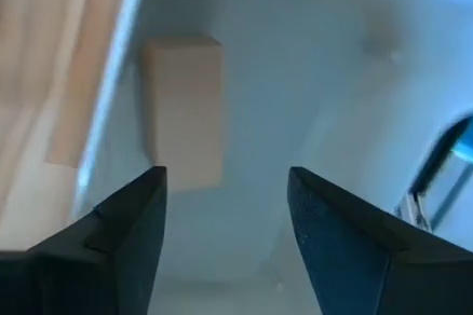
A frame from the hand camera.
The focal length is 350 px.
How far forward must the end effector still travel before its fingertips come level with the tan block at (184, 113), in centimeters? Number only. 4.1
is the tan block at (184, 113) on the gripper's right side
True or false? false
